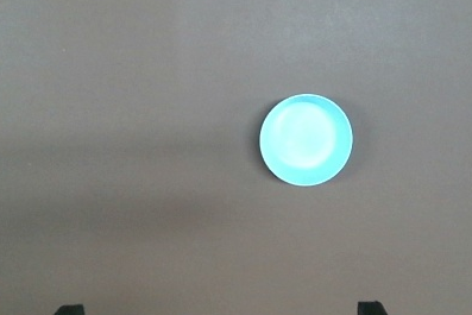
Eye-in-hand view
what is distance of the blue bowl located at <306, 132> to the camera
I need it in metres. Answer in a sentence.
In camera coordinates, the blue bowl located at <306, 132> has a depth of 0.625 m.
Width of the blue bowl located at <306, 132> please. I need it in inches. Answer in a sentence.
The real width of the blue bowl located at <306, 132> is roughly 4.8 in.
